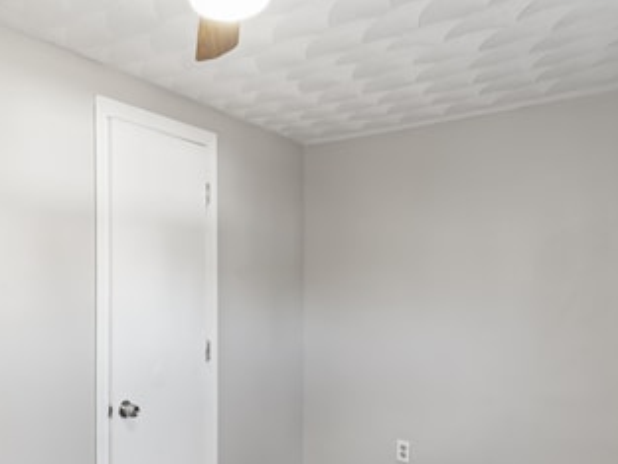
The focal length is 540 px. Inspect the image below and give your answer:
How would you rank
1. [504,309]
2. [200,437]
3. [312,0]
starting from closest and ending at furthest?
[312,0] < [200,437] < [504,309]

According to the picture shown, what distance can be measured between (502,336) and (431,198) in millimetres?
784

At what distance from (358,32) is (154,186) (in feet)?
3.25

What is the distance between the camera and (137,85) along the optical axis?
2157 millimetres

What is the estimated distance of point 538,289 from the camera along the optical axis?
291 cm

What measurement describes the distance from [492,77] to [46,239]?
195 centimetres

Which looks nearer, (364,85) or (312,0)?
(312,0)

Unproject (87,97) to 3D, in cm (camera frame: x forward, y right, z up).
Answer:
(190, -84, 51)

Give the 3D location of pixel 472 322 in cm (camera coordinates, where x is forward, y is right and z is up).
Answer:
(302, 79, -47)

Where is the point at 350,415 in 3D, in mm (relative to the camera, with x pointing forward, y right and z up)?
(3265, 209, -1082)

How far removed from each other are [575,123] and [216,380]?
206 centimetres

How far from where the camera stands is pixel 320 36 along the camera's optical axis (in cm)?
193

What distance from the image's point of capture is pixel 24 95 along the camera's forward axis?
1.66m

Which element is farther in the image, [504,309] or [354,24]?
[504,309]

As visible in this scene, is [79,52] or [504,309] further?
[504,309]

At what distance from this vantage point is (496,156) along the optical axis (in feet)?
9.87

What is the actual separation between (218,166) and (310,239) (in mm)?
959

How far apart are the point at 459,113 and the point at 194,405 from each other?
198 centimetres

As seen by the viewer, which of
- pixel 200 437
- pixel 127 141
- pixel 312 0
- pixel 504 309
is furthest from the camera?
pixel 504 309

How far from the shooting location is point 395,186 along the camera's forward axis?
323 cm

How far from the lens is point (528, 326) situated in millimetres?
2916

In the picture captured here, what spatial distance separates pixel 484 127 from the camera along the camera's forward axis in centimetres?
303

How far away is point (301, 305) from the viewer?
3384 mm
